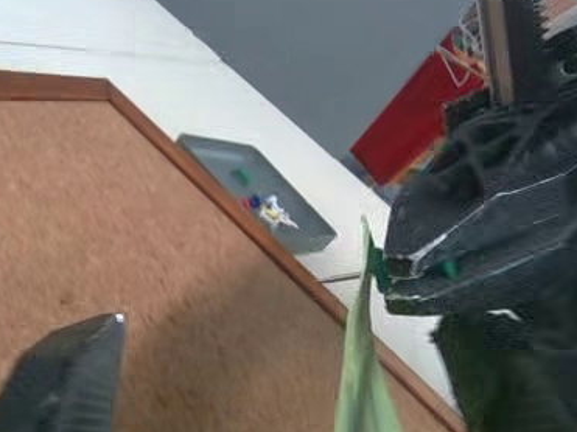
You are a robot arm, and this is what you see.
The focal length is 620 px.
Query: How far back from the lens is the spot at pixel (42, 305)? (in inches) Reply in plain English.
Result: 6.9 inches.
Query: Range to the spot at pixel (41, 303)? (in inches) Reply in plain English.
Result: The depth is 6.9 inches.
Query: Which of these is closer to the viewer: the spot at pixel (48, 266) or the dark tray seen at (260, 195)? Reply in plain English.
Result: It's the spot at pixel (48, 266).
